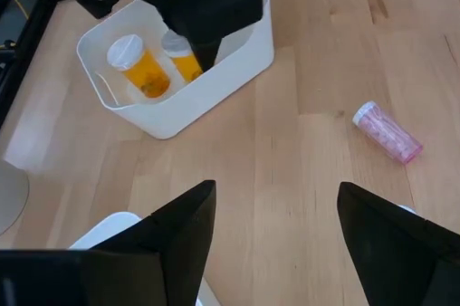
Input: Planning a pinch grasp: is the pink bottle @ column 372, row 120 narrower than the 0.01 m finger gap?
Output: No.
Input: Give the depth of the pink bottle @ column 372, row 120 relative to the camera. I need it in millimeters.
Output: 270 mm.
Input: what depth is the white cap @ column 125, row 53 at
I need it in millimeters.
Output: 321 mm.
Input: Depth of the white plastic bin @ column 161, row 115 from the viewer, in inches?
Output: 11.9 in.
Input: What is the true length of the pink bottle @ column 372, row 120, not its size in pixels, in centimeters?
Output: 6.3 cm.
